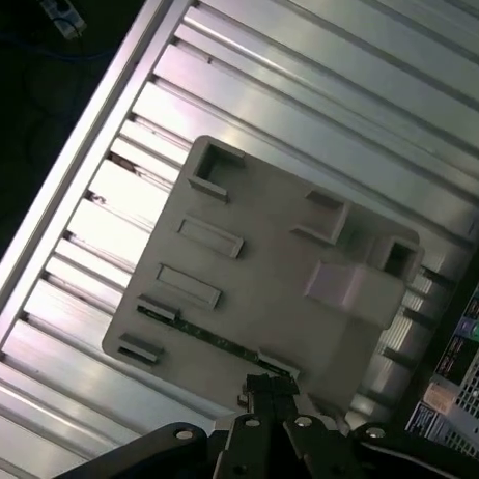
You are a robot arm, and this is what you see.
I'd like to know the width of the grey fixture plate. In meters, please. Roughly is fine. Leave out the unit.
0.22
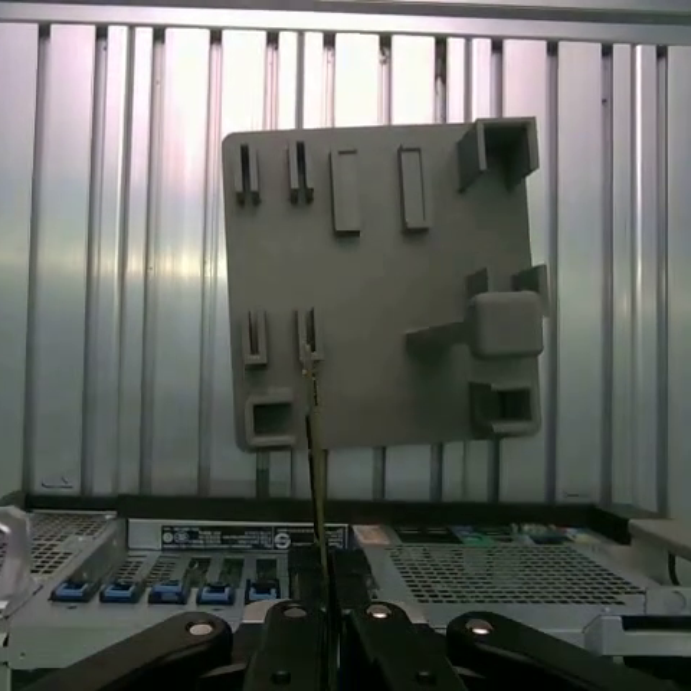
I'd like to know the width of the plate. In meters, please. Roughly is fine. Leave out the unit.
0.20
